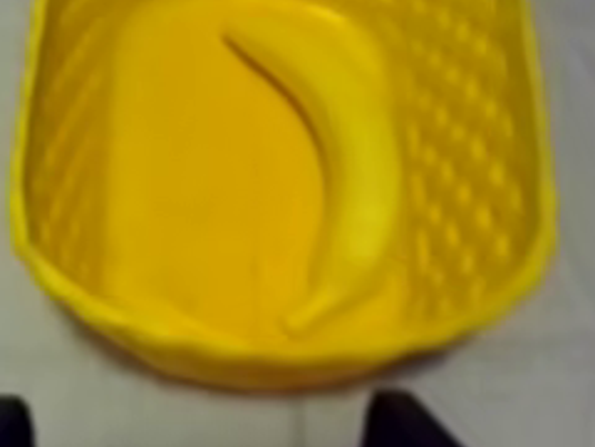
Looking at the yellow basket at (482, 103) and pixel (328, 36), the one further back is pixel (328, 36).
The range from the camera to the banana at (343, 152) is 41.4 centimetres.
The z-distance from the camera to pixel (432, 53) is 40.7 centimetres.
